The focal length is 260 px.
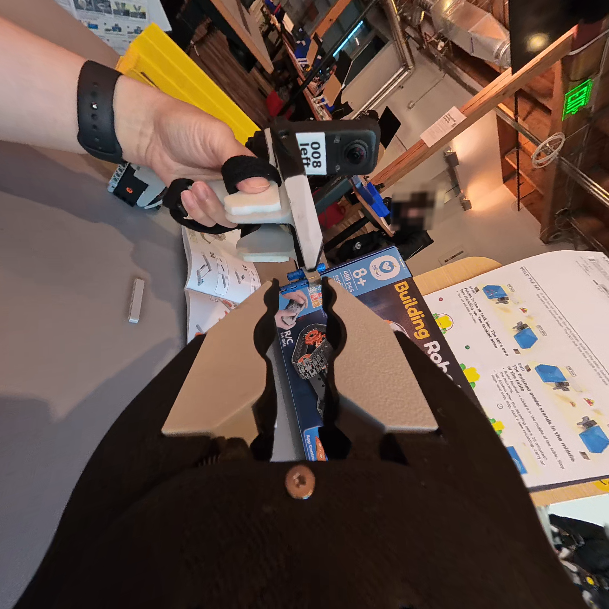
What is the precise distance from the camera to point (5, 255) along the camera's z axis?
21.6 cm

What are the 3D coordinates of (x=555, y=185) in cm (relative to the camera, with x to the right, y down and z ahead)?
(411.8, -195.6, 419.6)

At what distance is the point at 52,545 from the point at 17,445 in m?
0.20

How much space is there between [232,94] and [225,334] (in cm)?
405.5

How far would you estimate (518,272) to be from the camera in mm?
404

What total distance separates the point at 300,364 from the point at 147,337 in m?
0.20

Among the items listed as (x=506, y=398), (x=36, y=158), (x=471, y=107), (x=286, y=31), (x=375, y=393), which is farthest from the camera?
(x=286, y=31)

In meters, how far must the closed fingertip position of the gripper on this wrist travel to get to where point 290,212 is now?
0.05

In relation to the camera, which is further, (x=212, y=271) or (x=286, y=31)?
(x=286, y=31)

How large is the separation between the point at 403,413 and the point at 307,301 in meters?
0.35

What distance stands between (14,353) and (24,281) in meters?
0.06

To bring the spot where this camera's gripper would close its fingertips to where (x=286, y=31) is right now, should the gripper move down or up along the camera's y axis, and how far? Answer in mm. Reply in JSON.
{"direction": "up", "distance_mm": 4588}

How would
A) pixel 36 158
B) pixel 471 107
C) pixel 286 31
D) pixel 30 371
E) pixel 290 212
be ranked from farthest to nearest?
pixel 286 31, pixel 471 107, pixel 36 158, pixel 30 371, pixel 290 212

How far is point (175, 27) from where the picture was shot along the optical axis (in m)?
1.22

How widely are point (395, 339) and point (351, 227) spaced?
2.65m

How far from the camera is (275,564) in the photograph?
4.0 cm

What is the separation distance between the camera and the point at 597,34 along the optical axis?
2418mm

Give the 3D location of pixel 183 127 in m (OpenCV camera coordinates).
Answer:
(-0.090, -0.132, 0.190)

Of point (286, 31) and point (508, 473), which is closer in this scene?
point (508, 473)

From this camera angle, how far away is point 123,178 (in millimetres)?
308

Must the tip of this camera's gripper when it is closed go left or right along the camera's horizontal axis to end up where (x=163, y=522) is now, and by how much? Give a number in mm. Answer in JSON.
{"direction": "left", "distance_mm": 23}

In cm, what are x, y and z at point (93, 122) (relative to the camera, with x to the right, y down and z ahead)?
(-15.7, -13.5, 19.0)

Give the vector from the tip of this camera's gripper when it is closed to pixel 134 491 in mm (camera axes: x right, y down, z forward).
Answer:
(-33, 51, -101)

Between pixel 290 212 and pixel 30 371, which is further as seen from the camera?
pixel 30 371

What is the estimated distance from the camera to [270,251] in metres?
0.19

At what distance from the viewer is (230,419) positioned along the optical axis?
0.07 meters

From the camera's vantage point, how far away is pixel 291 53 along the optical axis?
355.2cm
